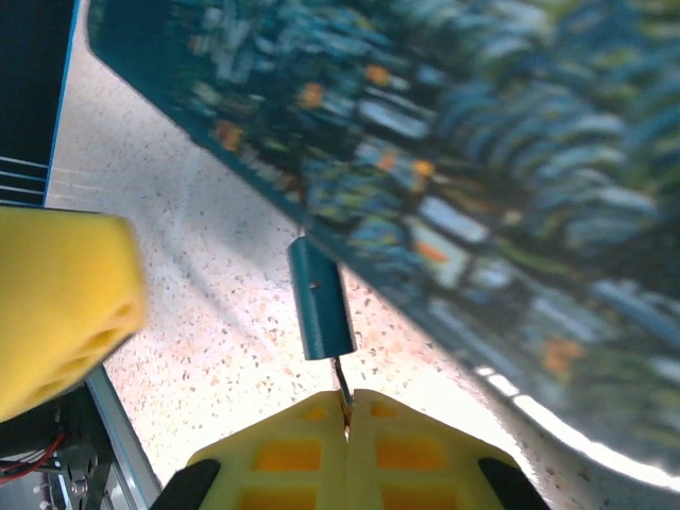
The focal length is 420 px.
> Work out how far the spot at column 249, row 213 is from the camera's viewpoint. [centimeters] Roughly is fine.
19 cm
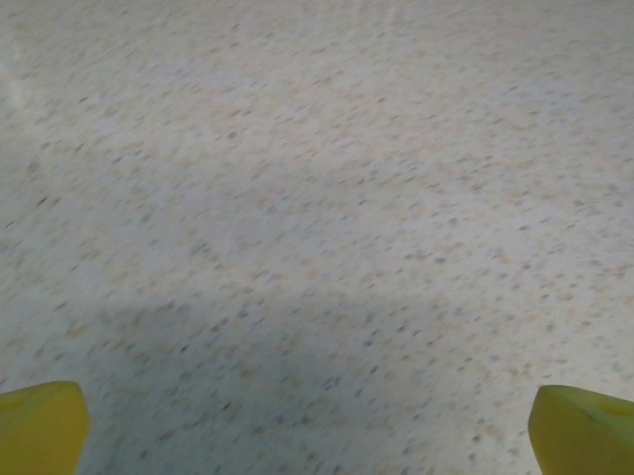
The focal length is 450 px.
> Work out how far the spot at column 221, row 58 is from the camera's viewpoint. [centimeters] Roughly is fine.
30 cm
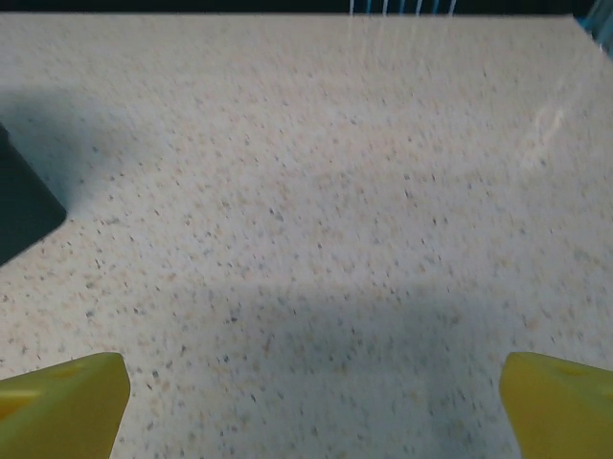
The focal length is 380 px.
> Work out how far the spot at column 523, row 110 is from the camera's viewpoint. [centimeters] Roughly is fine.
30 cm
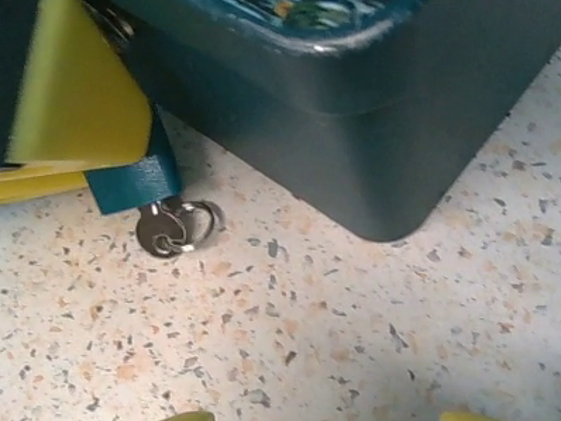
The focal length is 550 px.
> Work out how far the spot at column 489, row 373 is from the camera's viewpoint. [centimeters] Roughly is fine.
12 cm
